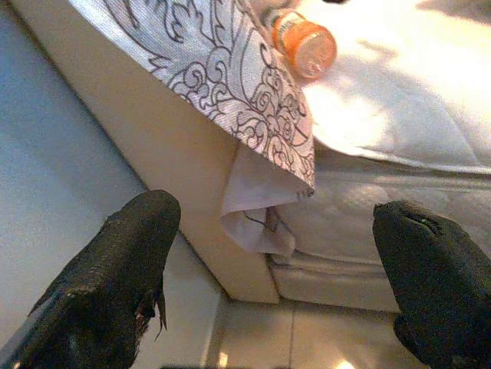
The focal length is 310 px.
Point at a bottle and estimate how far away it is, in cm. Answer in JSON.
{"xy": [309, 46], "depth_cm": 35.4}
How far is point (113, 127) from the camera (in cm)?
32.9
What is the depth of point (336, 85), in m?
0.376
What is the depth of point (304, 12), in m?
0.489
